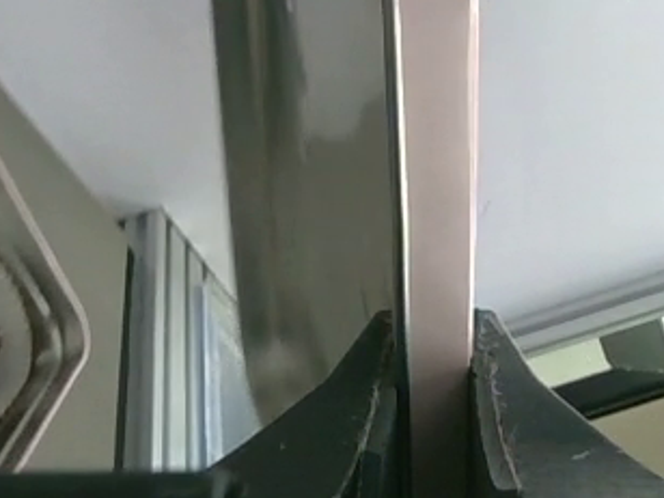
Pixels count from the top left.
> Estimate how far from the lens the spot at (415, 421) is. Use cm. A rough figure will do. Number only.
11
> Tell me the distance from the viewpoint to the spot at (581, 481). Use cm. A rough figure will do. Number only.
7
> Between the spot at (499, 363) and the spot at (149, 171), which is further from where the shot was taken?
spot at (149, 171)
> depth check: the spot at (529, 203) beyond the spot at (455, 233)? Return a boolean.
true
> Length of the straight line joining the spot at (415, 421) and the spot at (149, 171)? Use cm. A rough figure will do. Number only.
53
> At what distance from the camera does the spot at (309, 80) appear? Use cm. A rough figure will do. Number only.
20
